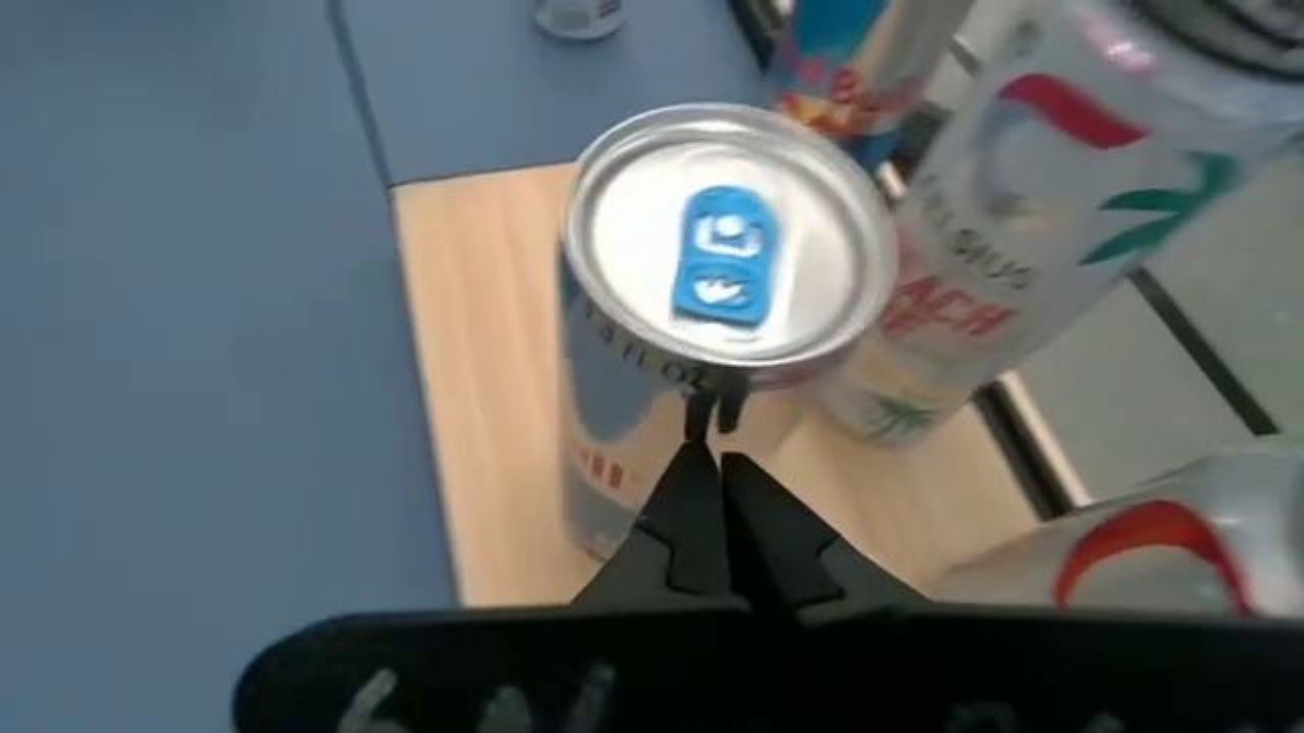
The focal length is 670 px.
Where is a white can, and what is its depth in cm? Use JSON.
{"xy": [1111, 131], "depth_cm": 11.9}
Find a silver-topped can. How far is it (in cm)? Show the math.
Location: (726, 263)
Edge pixels: (564, 332), (867, 327)
Size in pixels = √((867 − 564)² + (332 − 327)²) = 303 px
True size ≈ 4.7 cm
Depth = focal length × true size ÷ size in pixels = 670 × 4.7 ÷ 303 = 10.4 cm
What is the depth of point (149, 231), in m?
0.295
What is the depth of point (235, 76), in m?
0.347
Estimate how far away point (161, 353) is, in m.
0.269
